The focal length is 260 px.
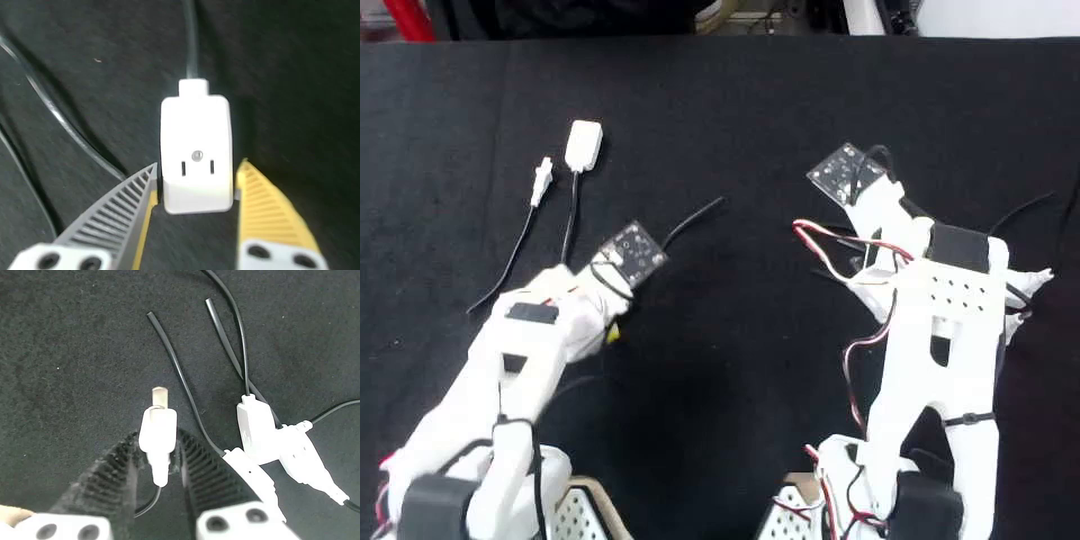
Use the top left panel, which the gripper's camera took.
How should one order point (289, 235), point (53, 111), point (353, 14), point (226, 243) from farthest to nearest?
point (53, 111) > point (226, 243) > point (353, 14) > point (289, 235)

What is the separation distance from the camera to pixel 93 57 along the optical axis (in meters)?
0.145

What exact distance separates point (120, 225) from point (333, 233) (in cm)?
9.7

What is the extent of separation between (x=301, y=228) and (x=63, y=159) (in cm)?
13.3

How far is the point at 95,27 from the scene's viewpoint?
0.468 ft

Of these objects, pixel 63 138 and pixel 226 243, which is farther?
pixel 63 138

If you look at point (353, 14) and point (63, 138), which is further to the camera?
point (63, 138)

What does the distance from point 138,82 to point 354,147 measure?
4.19 inches

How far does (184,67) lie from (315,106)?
0.063 meters

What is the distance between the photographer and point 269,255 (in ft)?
0.236

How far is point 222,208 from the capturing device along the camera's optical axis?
110 mm

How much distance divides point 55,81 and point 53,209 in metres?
0.081

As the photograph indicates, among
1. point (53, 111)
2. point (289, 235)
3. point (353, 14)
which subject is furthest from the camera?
point (53, 111)

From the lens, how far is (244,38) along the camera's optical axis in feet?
0.395

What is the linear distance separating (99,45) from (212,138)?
8.5 cm

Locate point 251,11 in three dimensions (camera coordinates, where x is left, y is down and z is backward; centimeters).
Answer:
(-3.6, -5.6, -11.8)

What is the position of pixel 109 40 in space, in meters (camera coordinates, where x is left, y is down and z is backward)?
(0.035, -0.050, -0.141)

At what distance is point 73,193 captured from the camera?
158 millimetres

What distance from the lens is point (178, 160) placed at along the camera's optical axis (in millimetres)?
109

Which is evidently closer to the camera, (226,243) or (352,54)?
(352,54)

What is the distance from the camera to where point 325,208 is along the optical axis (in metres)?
0.118

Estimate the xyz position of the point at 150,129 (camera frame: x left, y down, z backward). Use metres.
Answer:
(0.013, -0.001, -0.139)

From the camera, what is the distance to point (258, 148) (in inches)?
4.86
